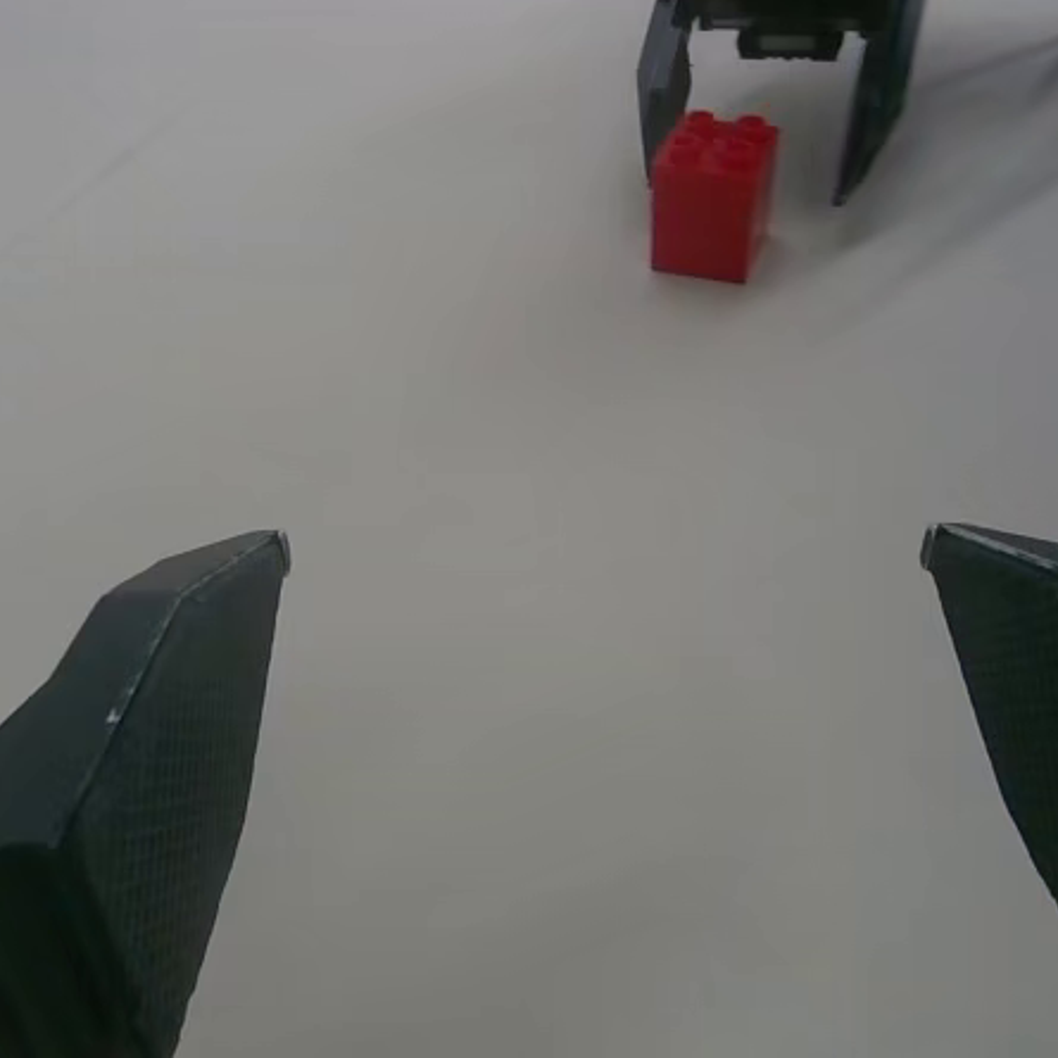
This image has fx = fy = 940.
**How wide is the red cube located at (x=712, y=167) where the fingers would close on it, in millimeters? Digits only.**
35

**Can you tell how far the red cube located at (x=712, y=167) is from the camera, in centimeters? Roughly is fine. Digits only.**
27

